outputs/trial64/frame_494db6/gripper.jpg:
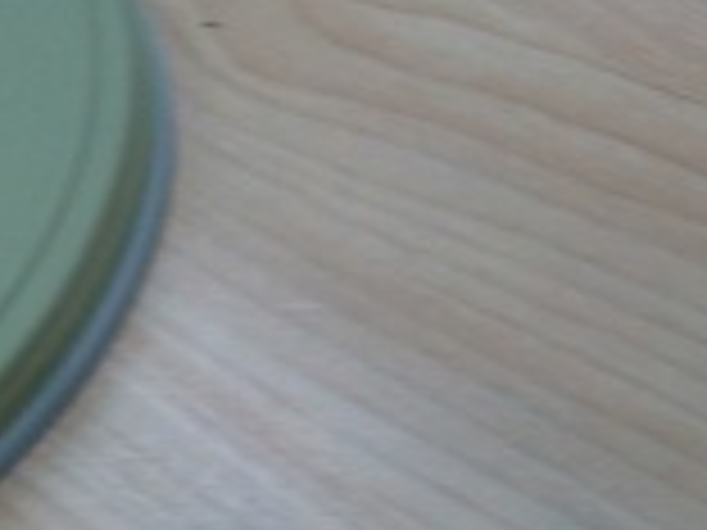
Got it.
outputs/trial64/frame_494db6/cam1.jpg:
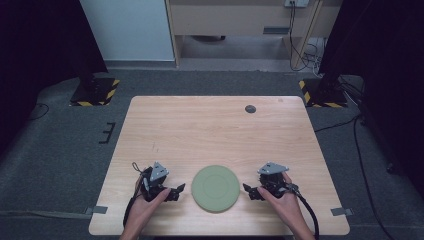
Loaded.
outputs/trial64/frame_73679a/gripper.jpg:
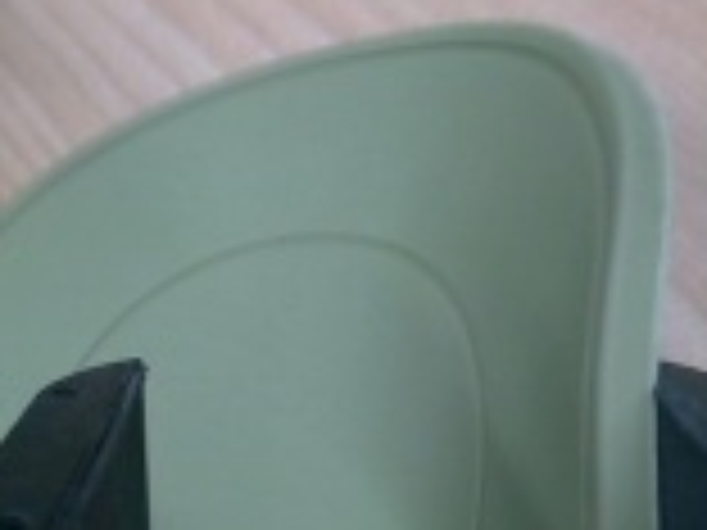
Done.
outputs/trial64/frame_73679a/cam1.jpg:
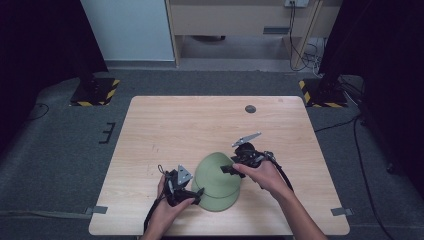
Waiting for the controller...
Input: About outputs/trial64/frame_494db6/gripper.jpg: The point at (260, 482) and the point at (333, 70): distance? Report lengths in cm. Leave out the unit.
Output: 7.4
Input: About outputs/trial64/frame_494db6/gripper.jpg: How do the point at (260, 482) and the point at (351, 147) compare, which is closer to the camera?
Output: point at (260, 482)
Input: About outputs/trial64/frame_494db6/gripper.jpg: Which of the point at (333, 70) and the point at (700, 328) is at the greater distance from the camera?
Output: point at (333, 70)
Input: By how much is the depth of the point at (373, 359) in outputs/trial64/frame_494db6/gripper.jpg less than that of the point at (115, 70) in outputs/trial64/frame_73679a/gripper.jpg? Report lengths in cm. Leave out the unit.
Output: 8.7
